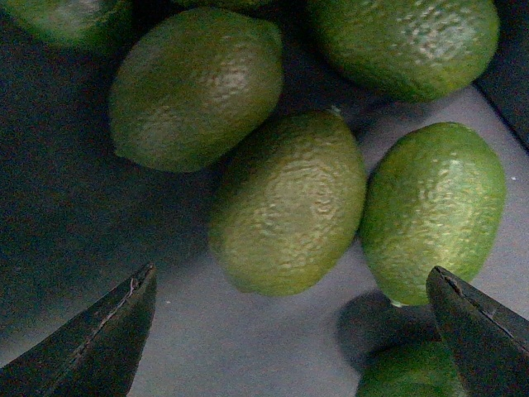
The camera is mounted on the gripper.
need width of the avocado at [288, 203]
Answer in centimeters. About 6.5 centimeters.
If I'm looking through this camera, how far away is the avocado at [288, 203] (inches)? 5.2 inches or so.
